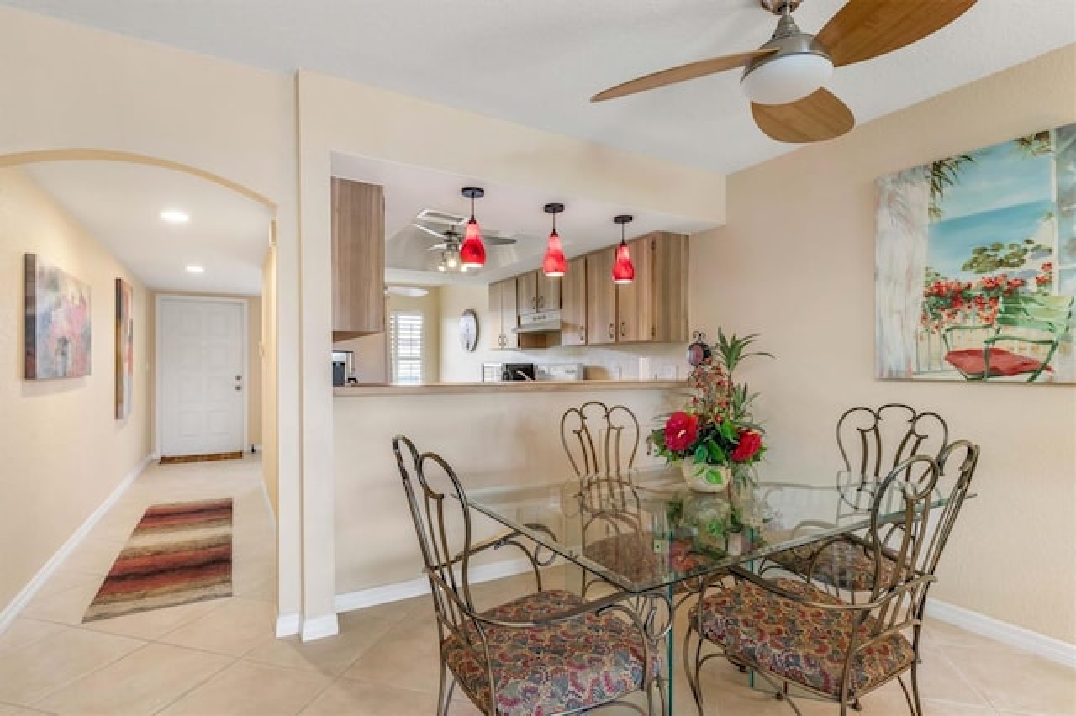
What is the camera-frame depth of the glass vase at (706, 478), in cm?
198.2
